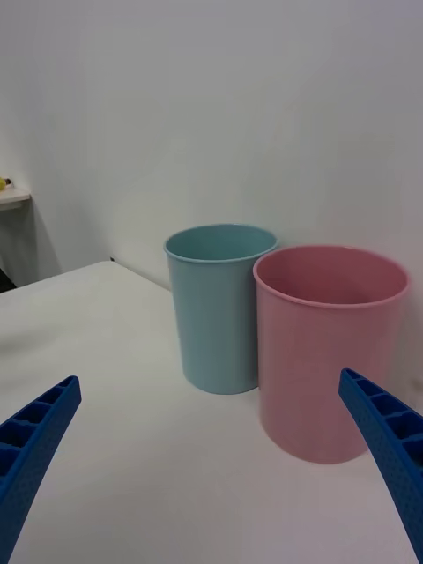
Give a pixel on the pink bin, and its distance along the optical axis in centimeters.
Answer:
(330,348), 34.0 centimeters

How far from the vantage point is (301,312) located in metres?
0.331

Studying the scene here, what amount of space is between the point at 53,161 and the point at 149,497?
113.7 centimetres

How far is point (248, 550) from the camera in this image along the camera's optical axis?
33.7cm

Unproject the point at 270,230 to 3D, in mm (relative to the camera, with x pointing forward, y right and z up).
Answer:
(555, 99, 87)

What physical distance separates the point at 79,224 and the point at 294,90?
3.041 ft

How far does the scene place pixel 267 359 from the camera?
406 mm

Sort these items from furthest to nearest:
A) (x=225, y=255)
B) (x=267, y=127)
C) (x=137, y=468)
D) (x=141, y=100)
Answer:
(x=141, y=100) → (x=225, y=255) → (x=267, y=127) → (x=137, y=468)

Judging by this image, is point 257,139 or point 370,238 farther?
point 257,139

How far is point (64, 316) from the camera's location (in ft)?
2.545

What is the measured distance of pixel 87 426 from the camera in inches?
19.22

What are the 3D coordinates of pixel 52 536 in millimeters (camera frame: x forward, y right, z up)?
(359, -163, -264)

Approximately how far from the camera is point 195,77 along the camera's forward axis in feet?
1.862

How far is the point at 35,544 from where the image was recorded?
1.159 ft

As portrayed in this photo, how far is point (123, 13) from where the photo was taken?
65.1cm

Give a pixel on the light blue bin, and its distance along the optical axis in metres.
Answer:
(221, 304), 0.455 metres

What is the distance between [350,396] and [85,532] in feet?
1.197

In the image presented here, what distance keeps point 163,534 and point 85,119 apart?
93.2cm

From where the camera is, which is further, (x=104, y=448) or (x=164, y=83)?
(x=164, y=83)
